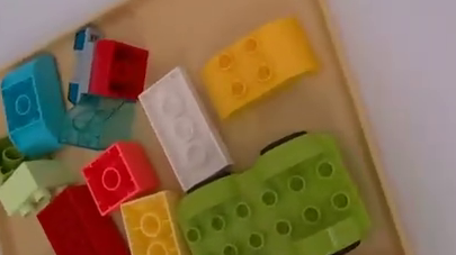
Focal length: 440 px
**Question:** What distance is there between the smaller yellow-orange block at (155,239) and the yellow curved block at (257,66) in m? Format: JSON
**Answer:** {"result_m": 0.111}

**Question:** Estimate the yellow curved block at (257,66)'s real width, not how big it looks in the image. I need it in m. Format: JSON
**Answer:** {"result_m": 0.032}

**Question:** How long does the yellow curved block at (257,66) measure from end to end in m? Format: JSON
**Answer:** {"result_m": 0.060}

**Question:** i need the depth for the white block at (185,127)
I need it in m. Format: JSON
**Answer:** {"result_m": 0.247}

